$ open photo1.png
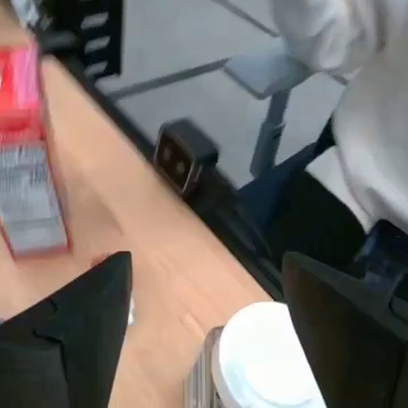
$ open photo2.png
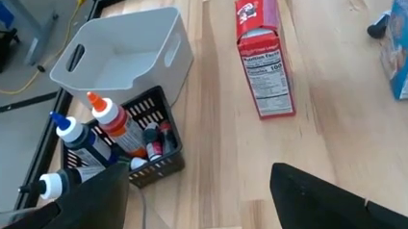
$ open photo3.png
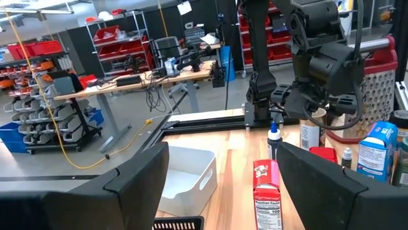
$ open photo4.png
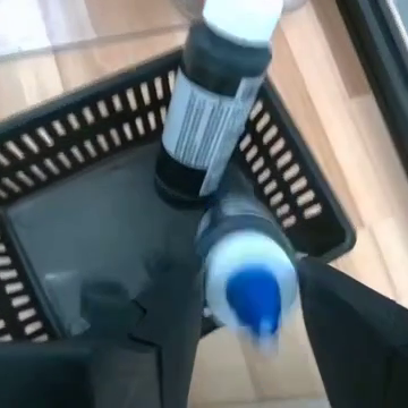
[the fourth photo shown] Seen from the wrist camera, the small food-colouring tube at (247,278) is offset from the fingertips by 0.5 cm left.
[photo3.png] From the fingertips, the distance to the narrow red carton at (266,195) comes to 21.5 cm.
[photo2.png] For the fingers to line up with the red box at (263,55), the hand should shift 7.2 cm right.
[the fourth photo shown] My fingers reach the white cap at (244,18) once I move 0.4 cm left, 7.2 cm up and 4.4 cm forward.
